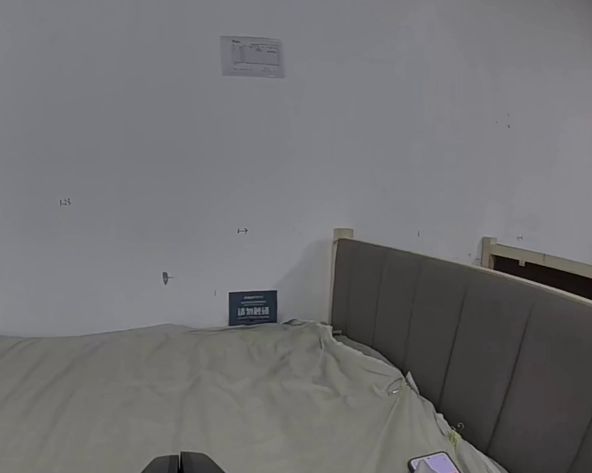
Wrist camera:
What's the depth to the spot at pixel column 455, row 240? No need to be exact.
approx. 1.5 metres
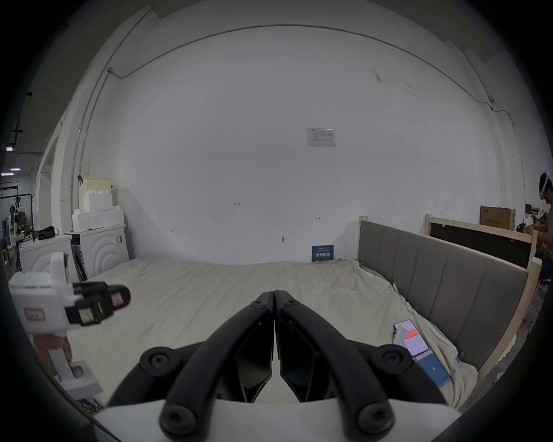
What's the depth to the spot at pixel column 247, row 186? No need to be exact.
approx. 1.2 metres
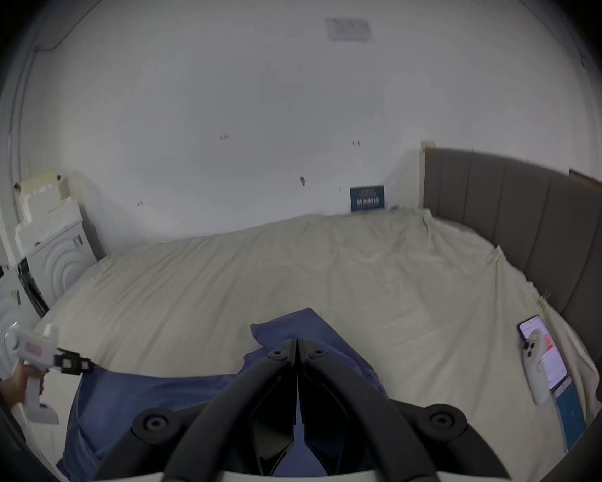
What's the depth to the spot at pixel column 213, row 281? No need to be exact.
approx. 0.6 metres
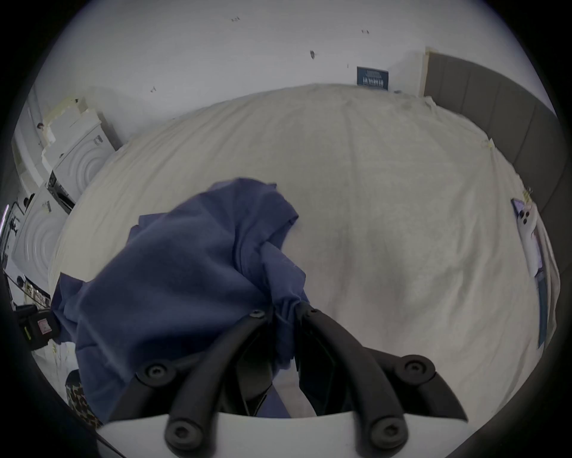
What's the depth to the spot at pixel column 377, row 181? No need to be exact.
approx. 0.2 metres
